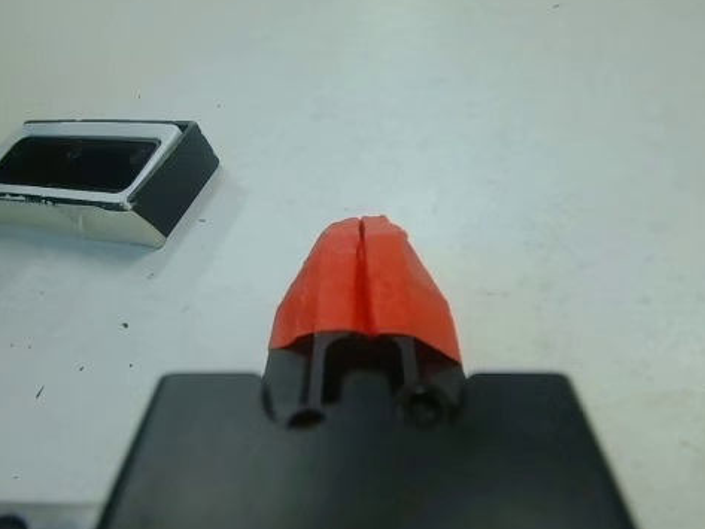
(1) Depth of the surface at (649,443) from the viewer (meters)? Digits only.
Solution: 0.091
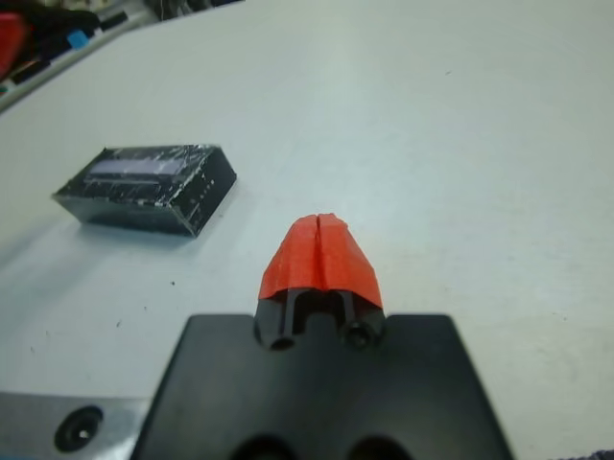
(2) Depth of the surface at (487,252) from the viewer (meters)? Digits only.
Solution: 0.116
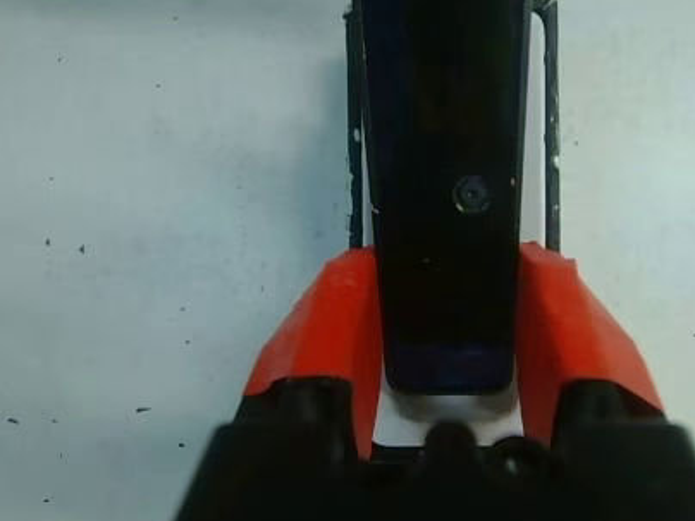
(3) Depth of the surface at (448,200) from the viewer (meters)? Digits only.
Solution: 0.104
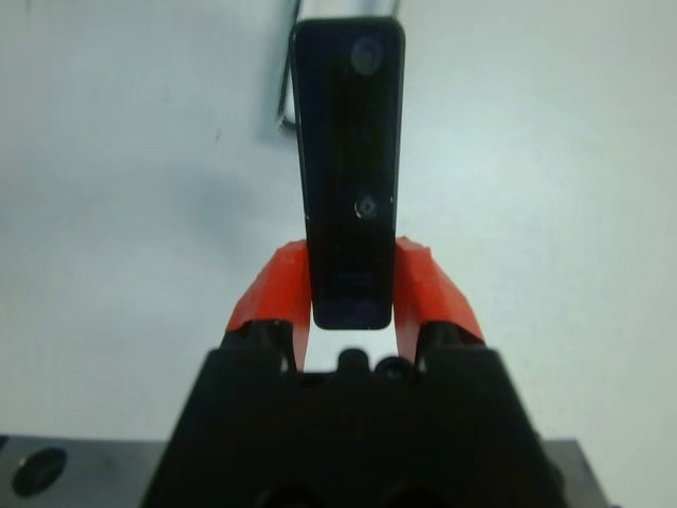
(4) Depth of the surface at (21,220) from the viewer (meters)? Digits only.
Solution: 0.161
